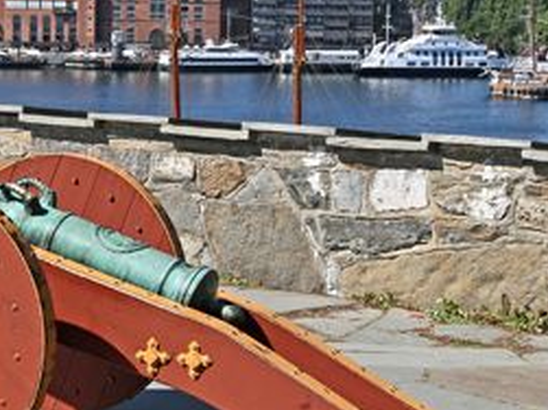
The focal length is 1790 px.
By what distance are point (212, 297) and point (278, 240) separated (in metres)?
3.32

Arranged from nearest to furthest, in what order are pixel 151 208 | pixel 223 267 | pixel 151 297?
pixel 151 297
pixel 151 208
pixel 223 267

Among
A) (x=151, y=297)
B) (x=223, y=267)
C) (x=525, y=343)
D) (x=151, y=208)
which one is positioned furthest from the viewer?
(x=223, y=267)

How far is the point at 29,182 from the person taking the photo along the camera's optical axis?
4766mm

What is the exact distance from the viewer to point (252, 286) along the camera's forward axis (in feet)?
25.6

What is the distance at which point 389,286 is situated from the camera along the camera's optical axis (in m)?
7.42

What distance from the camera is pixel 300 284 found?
766cm

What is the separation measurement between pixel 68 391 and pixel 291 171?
2.83 m

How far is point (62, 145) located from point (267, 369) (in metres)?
4.47

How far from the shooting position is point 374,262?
7.46m

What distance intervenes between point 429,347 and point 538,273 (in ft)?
2.46

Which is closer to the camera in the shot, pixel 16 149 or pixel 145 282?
pixel 145 282

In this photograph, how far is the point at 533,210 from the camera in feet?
23.0

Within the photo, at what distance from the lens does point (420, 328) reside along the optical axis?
689 cm

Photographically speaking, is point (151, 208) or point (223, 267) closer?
point (151, 208)

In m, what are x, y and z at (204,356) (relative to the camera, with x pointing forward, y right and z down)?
(4.22, -0.16, 0.36)

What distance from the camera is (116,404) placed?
5.08 metres

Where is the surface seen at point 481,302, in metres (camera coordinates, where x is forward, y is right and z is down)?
(7.16, 0.82, 0.38)

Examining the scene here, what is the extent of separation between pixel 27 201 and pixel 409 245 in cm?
299

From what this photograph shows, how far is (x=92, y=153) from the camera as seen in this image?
8.25m

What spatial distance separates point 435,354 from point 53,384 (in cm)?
178

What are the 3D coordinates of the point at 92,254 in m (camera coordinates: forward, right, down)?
(4.50, -0.46, 0.12)
